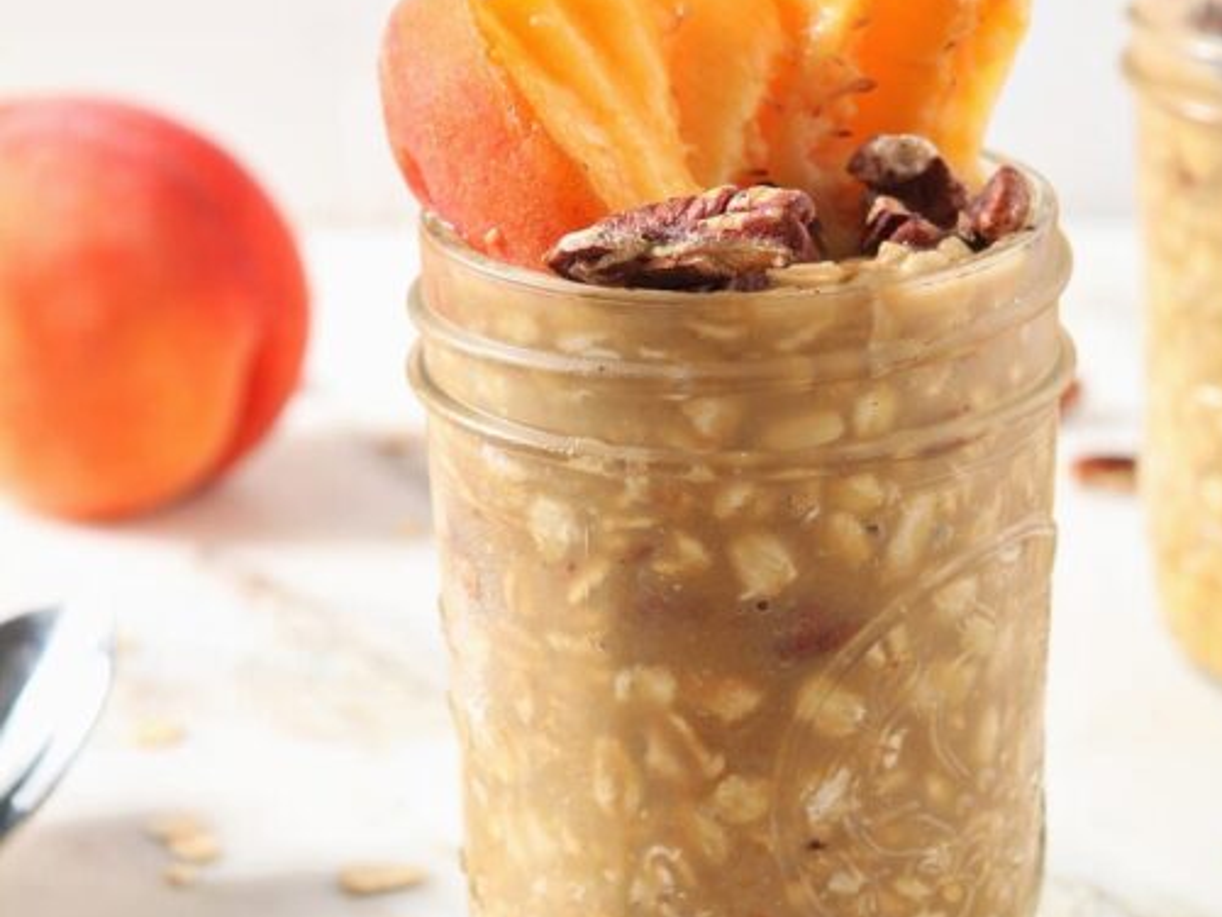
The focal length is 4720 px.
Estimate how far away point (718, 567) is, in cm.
53.1
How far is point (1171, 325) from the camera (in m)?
0.686
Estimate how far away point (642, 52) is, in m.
0.543
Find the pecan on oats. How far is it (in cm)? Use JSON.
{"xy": [696, 242], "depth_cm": 52.1}
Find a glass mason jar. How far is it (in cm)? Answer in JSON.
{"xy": [750, 681], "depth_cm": 53.5}
